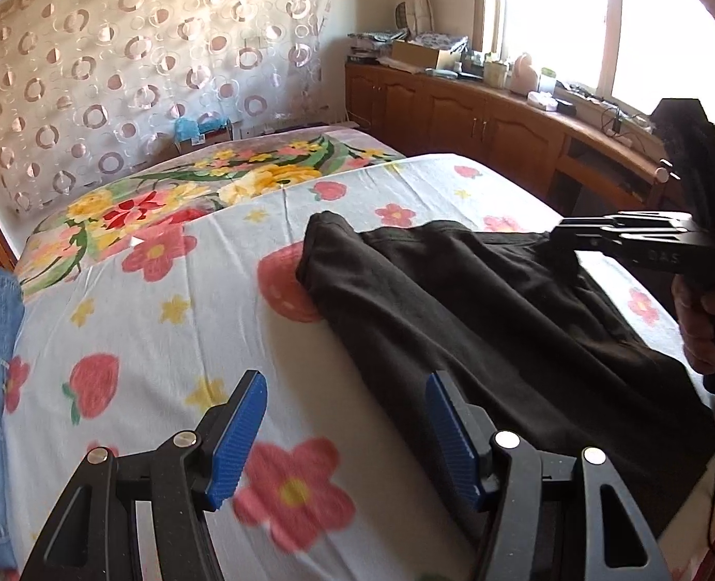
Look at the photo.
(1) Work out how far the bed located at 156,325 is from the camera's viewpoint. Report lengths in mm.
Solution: 173
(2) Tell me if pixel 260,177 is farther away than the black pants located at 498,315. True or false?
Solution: True.
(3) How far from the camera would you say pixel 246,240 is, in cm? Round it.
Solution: 23
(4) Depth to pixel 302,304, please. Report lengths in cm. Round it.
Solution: 19
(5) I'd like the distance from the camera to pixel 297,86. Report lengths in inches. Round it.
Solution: 61
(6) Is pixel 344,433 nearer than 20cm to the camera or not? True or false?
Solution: True.
